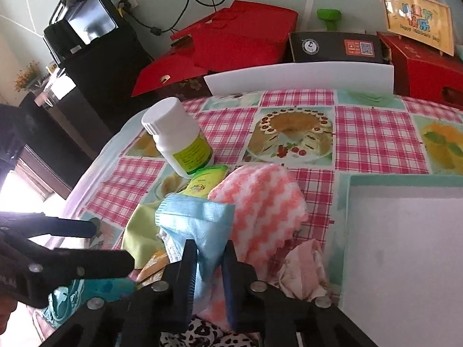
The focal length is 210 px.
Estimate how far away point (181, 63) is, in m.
0.511
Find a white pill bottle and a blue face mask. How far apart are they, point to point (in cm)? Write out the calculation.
White pill bottle: at (180, 140), depth ≈ 23.3 cm
Blue face mask: at (184, 217), depth ≈ 13.1 cm
Offset across the image ≈ 7.4 cm
Depth offset = 23.3 - 13.1 = 10.2 cm
Distance = √(offset across the image² + depth offset²) = √(7.4² + 10.2²) = 12.6 cm
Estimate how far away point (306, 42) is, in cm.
27.5
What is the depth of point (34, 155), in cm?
53.8
